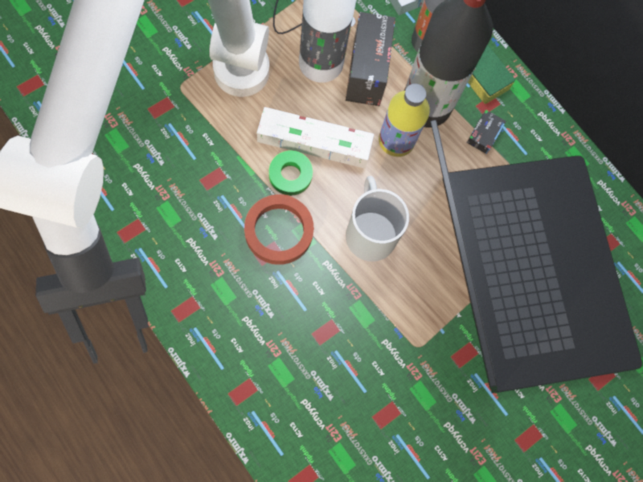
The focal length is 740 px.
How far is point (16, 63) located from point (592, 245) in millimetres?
979

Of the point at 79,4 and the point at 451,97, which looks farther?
the point at 451,97

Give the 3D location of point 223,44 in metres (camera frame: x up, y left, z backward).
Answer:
(0.293, 0.146, -1.097)

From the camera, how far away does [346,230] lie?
3.738ft

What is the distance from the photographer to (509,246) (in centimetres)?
115.8

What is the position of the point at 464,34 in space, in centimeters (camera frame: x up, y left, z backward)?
(27.5, -19.0, -98.1)

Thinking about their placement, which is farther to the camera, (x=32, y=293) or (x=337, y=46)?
(x=32, y=293)

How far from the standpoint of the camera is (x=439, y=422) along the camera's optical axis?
108.6 centimetres

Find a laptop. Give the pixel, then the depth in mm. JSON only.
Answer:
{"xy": [538, 272], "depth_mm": 1149}

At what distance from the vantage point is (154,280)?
111.8 cm

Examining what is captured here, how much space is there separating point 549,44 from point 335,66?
574 millimetres

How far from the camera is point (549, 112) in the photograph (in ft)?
4.099

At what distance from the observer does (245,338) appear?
43.39 inches

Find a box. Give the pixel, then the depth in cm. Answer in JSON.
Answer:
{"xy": [486, 132], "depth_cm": 120.3}

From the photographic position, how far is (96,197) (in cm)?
71.1

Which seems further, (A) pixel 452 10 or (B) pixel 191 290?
(B) pixel 191 290

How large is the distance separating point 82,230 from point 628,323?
83.6 cm

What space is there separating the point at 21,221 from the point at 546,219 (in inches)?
48.92

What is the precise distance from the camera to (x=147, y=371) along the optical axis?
169.8 cm
